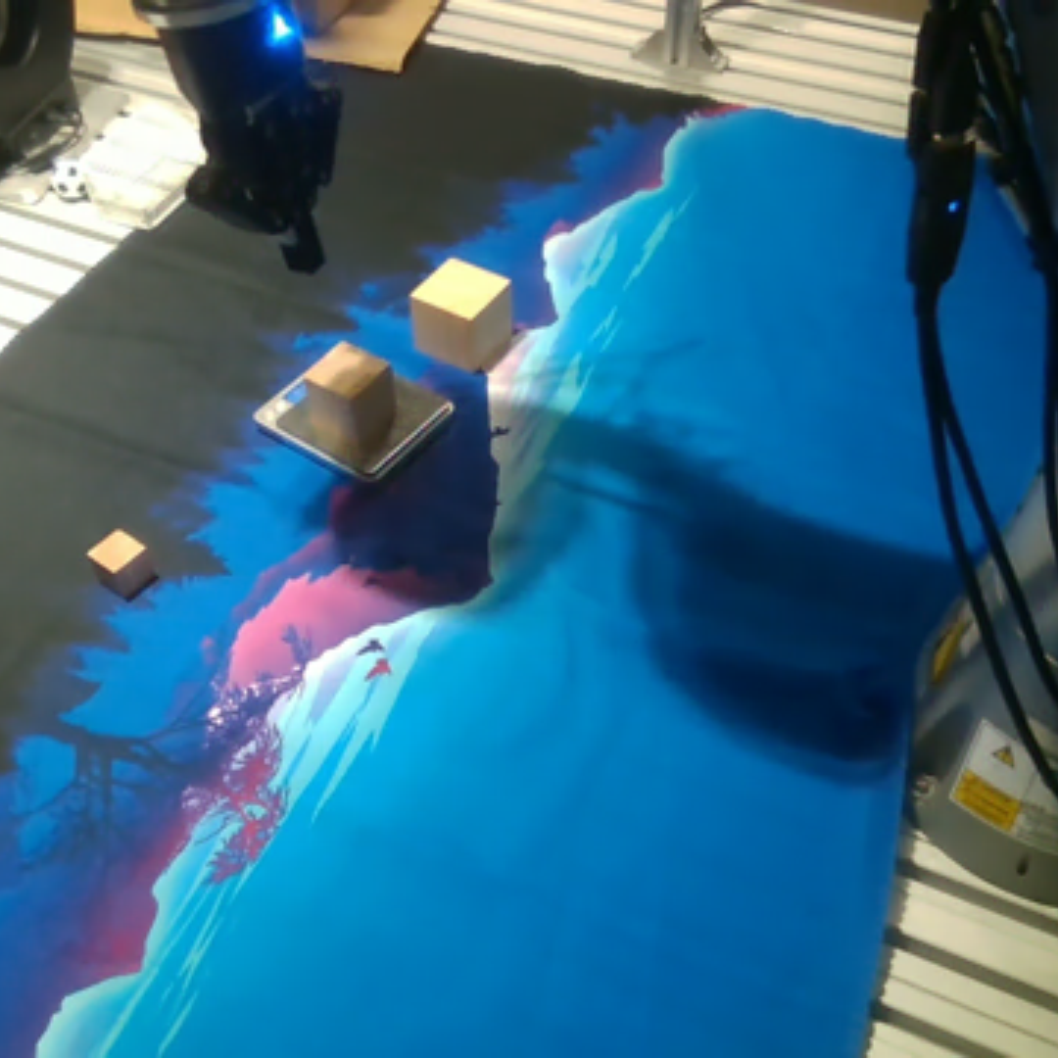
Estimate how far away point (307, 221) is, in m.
0.824
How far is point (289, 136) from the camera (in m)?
0.785
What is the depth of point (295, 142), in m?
0.786
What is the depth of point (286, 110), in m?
0.774
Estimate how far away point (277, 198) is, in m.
0.790
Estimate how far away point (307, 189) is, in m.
0.810
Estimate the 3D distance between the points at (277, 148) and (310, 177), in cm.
4.4
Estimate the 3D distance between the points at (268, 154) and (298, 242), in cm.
6.8
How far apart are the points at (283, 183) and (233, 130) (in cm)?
4.8
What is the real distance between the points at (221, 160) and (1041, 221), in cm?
43.5
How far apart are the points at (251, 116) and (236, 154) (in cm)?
2.3
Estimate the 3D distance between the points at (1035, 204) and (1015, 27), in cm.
6.7
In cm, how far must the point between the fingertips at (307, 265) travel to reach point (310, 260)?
1.6
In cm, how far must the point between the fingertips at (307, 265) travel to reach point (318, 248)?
1.7
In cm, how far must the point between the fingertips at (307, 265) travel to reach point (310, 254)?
1.8
